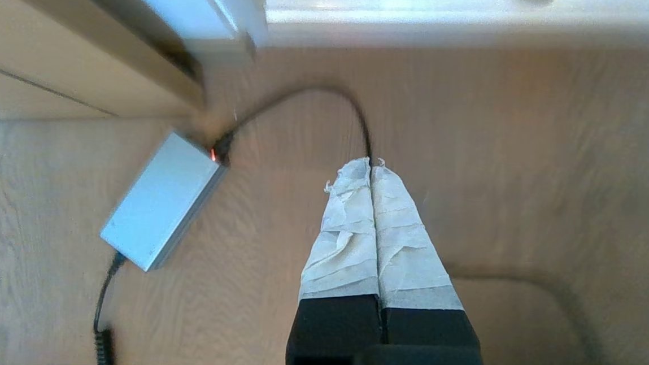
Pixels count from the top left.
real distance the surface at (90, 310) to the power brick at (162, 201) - 26.5 centimeters
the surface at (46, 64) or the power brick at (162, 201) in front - the surface at (46, 64)
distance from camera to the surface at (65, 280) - 67.0 centimeters
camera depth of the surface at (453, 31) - 61.3 centimeters
